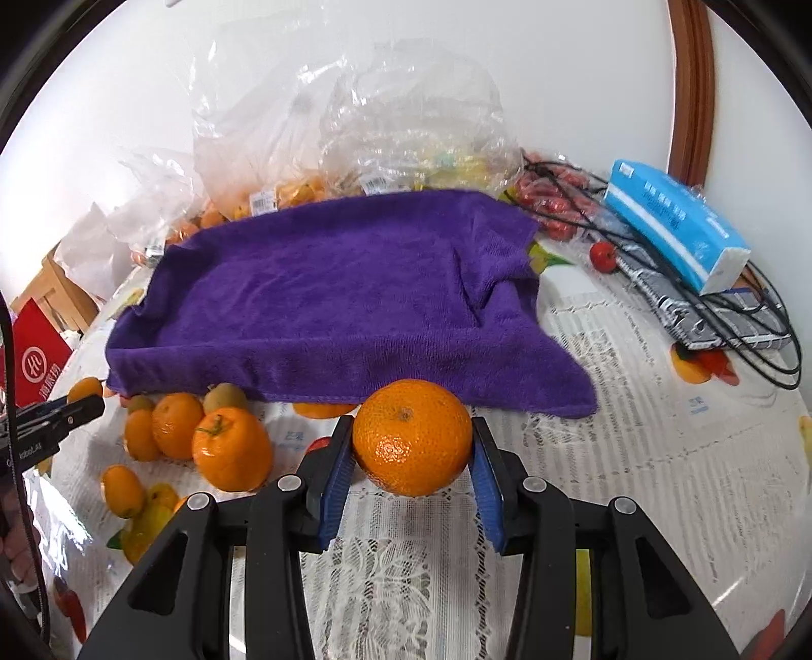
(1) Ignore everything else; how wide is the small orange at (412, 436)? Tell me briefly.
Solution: Around 4.1 cm across.
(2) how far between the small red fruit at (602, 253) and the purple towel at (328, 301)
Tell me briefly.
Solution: Best guess: 23.0 cm.
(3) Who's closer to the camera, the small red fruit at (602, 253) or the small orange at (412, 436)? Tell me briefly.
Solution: The small orange is the nearer one.
